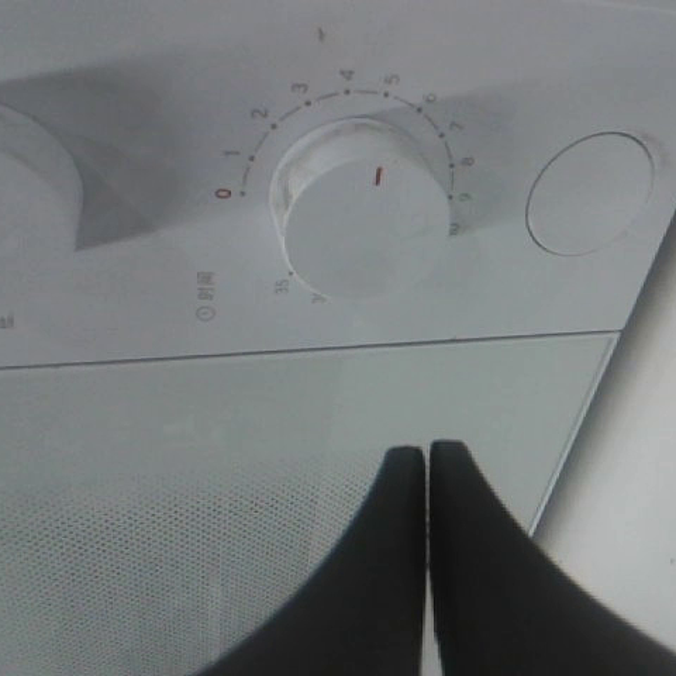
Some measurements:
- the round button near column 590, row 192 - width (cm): 3.4
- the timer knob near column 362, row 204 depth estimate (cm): 14.0
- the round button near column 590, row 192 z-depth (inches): 6.9
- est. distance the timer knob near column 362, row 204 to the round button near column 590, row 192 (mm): 65
